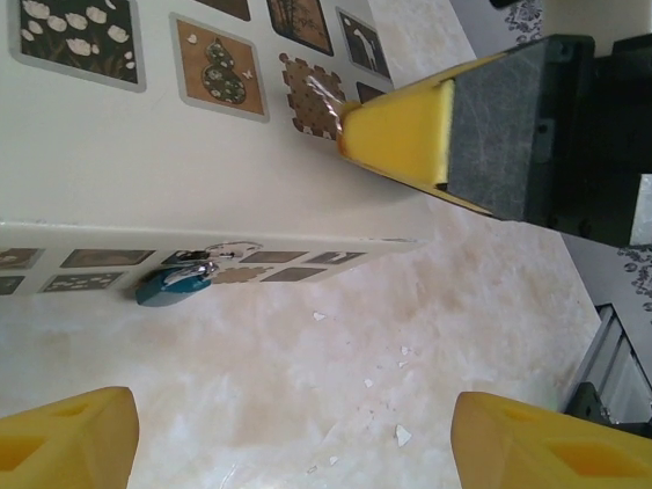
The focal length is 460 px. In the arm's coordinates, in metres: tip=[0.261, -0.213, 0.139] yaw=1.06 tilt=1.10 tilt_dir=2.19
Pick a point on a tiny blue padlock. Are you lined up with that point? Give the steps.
Tiny blue padlock: pixel (171, 286)
Going straight down, the gripper lands at: (89, 445)
Gap right in the image ≈ 0.008 m
Gap up in the image ≈ 0.059 m
Image right, in the arm's axes = (cos(yaw), sin(yaw)) = (cos(1.06), sin(1.06)) = (0.489, 0.872)
Image up, in the arm's axes = (-sin(yaw), cos(yaw)) = (-0.872, 0.489)
Move = gap right × image right + gap up × image up = 0.008 × (0.489, 0.872) + 0.059 × (-0.872, 0.489) = (-0.048, 0.036) m
New position = tip + move = (0.261, -0.213) + (-0.048, 0.036) = (0.213, -0.177) m
Distance to move = √((-0.048)² + 0.036²) = 0.060 m
Lined up (within 0.02 m)? 0.060 ≥ 0.02, so no
